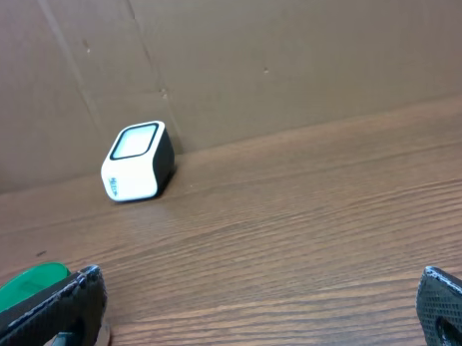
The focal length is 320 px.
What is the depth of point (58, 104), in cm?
60.6
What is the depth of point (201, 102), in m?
0.603
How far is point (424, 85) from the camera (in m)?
0.585
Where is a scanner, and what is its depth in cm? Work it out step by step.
Location: (136, 162)
Opposite edges: (101, 169), (174, 155)
Size in pixels = √((174 − 101)² + (169 − 155)²) = 74 px
Real size ≈ 11.9 cm
Distance = focal length × real size / size in pixels = 320 × 11.9 / 74 = 51.5 cm
